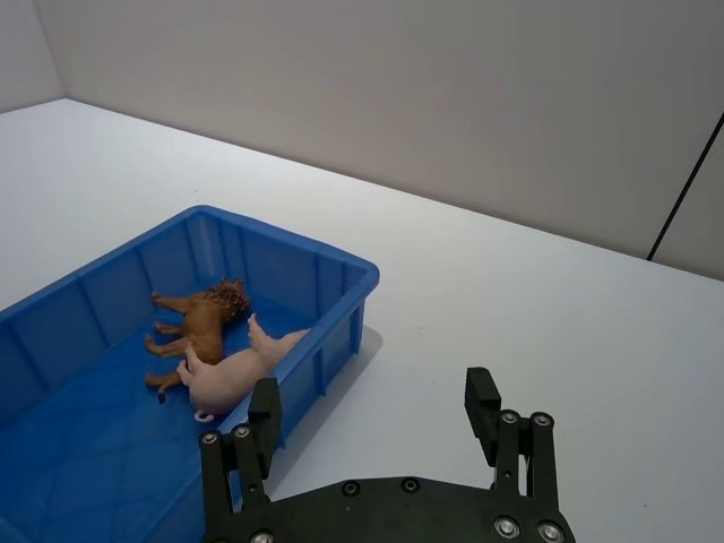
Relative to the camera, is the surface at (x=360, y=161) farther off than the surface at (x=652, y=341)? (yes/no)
yes
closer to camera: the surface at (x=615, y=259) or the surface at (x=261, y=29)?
the surface at (x=615, y=259)
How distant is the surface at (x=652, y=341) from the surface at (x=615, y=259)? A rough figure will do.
12 cm
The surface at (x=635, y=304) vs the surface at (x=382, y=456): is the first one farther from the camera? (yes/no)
yes
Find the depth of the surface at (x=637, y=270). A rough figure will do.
45 cm
